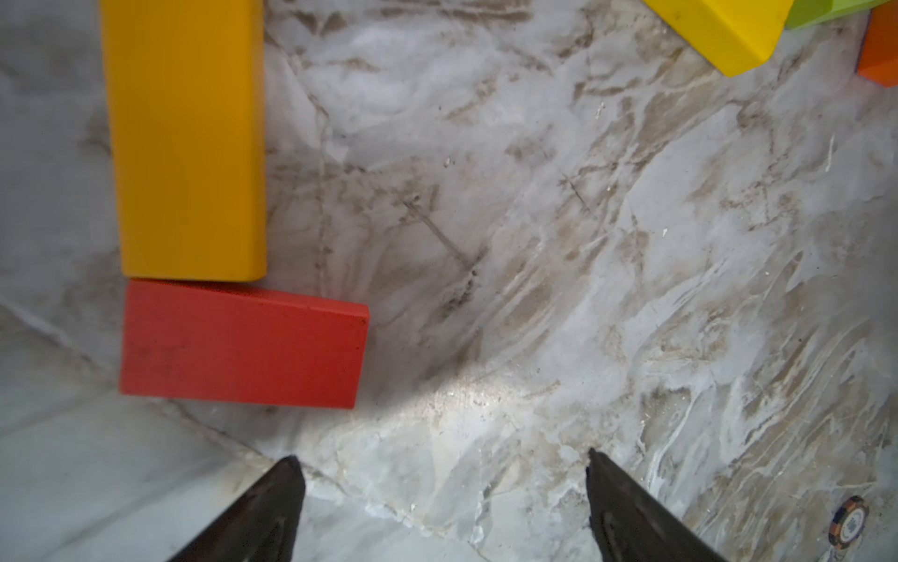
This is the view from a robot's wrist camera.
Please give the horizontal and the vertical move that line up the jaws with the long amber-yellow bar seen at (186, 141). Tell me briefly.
You'd go 6.5 cm to the left and 8.4 cm up.
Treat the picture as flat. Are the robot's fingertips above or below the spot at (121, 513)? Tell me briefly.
The robot's fingertips appear above the spot at (121, 513) in the picture.
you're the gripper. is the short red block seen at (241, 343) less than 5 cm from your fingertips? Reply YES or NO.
NO
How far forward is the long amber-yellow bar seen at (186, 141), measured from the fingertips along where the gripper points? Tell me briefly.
It's 2.5 cm.
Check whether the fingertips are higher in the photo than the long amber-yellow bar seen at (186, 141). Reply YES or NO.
NO.
